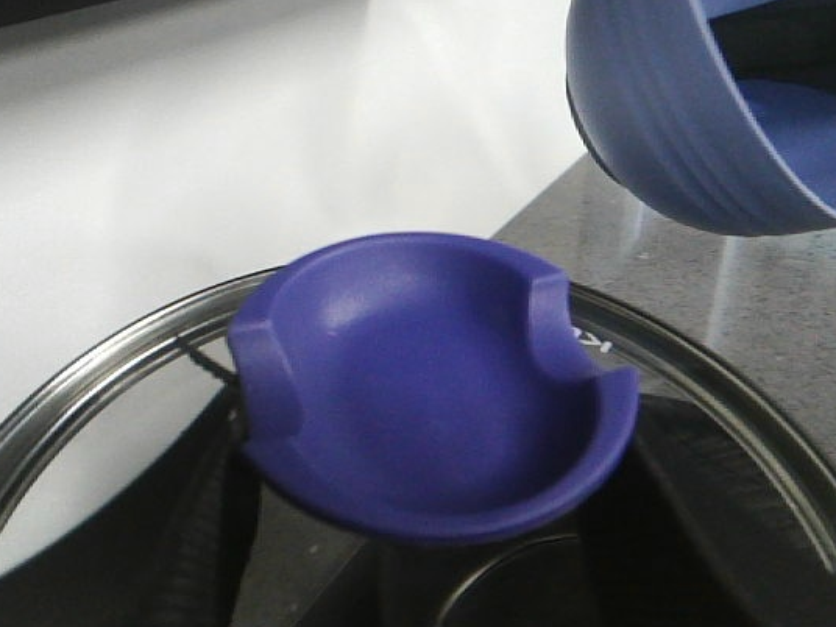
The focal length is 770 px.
Q: I'm curious how wide the smaller blue bowl at [432, 407] is.
[1] 17.6 cm
[2] 32.6 cm
[3] 9.5 cm
[4] 5.2 cm
A: 4
Q: From the camera, how far is the smaller blue bowl at [432, 407]?
[1] 45.3 cm
[2] 22.2 cm
[3] 10.9 cm
A: 3
